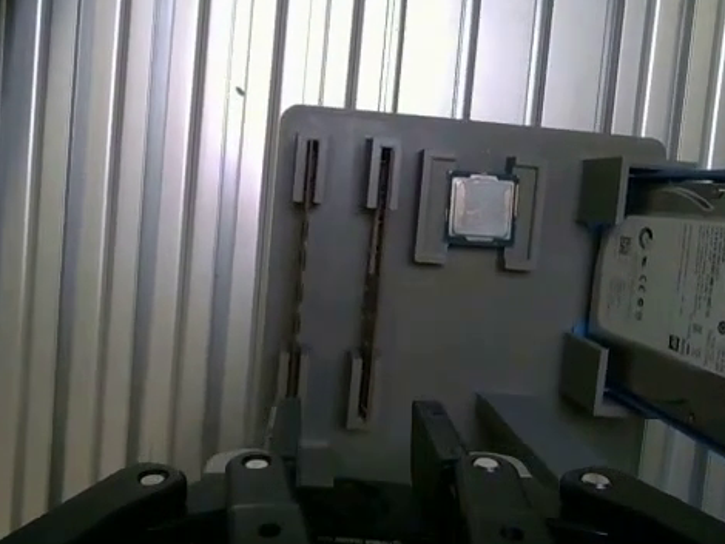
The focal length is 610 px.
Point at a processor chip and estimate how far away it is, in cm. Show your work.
Pixel: (482, 198)
Edges: (479, 244), (484, 175)
Apparent size = √((484 − 479)² + (244 − 175)²) = 69 px
Real size ≈ 3.5 cm
Depth = focal length × real size ÷ apparent size = 610 × 3.5 ÷ 69 = 30.9 cm
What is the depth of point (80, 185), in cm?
31.3
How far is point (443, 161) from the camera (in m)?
0.309
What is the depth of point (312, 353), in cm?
31.9
